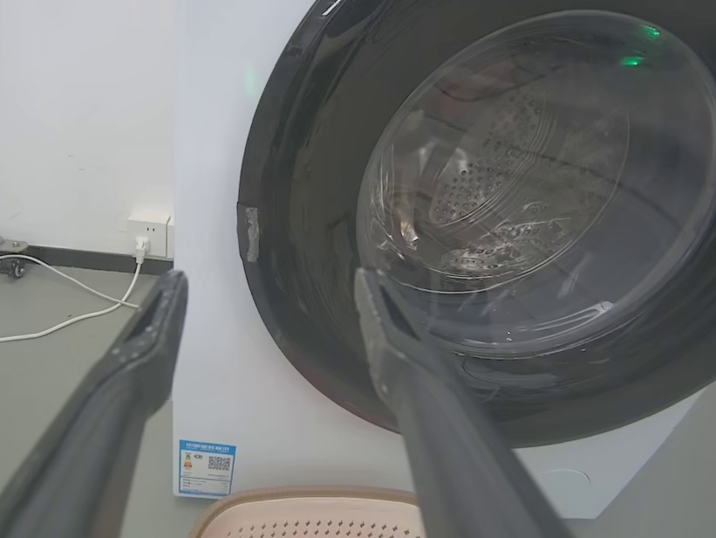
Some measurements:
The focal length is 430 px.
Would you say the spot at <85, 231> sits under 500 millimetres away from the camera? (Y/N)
N
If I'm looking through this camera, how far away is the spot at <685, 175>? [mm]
Maybe 408 millimetres.
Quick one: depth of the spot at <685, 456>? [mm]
About 888 millimetres.
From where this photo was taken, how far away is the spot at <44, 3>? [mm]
698 millimetres, roughly.
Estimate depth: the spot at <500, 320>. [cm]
48.3 centimetres or so.
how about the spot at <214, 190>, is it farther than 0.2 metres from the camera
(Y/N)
Y
